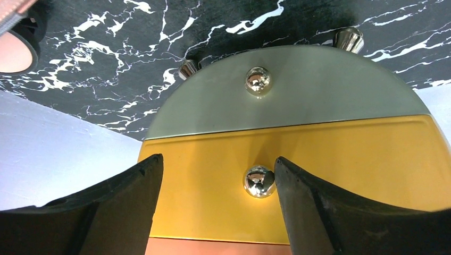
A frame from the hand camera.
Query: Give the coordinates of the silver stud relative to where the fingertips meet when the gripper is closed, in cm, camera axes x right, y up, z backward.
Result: (2.7, -1.6, -0.1)
